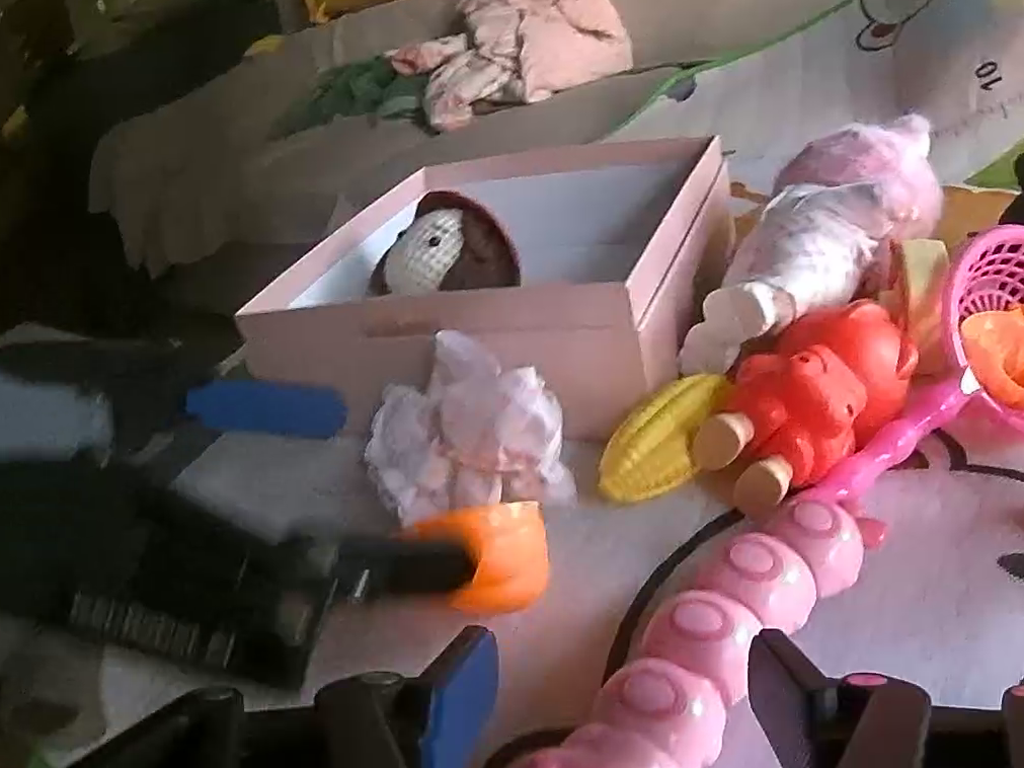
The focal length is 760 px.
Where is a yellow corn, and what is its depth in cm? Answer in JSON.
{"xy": [659, 440], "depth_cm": 25.8}
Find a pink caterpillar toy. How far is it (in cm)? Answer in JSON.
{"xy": [690, 661], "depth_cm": 17.5}
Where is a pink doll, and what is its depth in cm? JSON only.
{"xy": [831, 227], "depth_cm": 27.7}
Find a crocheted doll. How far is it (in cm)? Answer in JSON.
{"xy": [443, 257], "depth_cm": 35.3}
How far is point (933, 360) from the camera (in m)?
0.26
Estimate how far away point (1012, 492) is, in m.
0.24
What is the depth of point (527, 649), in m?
0.23
